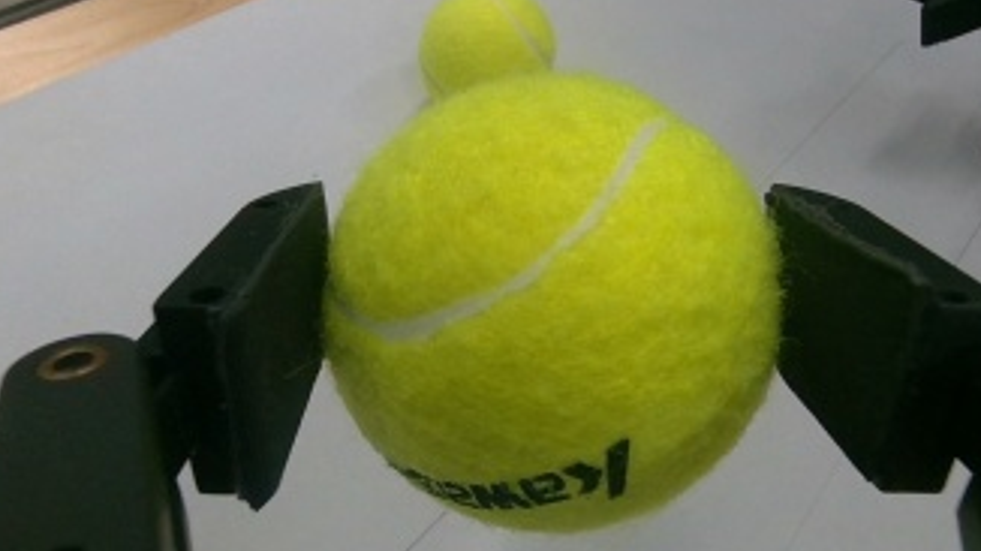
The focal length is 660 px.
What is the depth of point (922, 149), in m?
0.357
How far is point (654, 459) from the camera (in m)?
0.087
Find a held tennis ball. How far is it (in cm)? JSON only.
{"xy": [549, 299], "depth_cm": 8.1}
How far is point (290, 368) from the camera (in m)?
0.092
